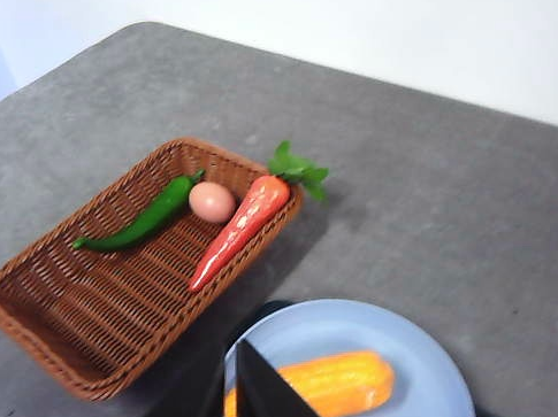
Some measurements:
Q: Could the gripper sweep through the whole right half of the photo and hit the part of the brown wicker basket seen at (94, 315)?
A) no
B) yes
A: A) no
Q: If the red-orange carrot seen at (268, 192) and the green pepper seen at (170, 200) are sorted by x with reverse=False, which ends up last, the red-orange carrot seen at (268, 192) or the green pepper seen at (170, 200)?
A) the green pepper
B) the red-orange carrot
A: B) the red-orange carrot
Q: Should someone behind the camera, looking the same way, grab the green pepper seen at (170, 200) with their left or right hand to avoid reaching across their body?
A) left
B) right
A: A) left
